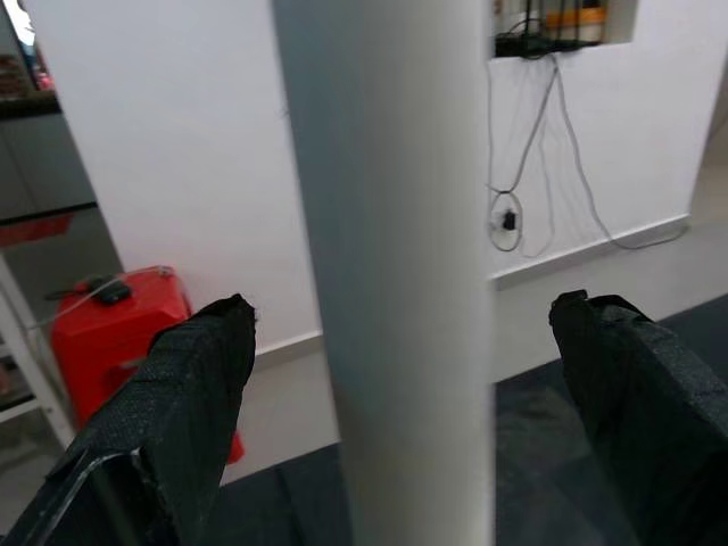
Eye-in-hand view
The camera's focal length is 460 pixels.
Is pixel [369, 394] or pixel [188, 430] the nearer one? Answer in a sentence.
Weighing pixel [369, 394] against pixel [188, 430] for camera distance, the nearer is pixel [188, 430].
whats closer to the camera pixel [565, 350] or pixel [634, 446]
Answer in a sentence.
For pixel [565, 350] versus pixel [634, 446], closer to the camera is pixel [634, 446].
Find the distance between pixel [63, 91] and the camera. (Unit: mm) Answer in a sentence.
The z-distance from the camera to pixel [63, 91] is 931 mm.
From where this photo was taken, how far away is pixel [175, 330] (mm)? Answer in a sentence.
The camera sees pixel [175, 330] at a depth of 84 mm.
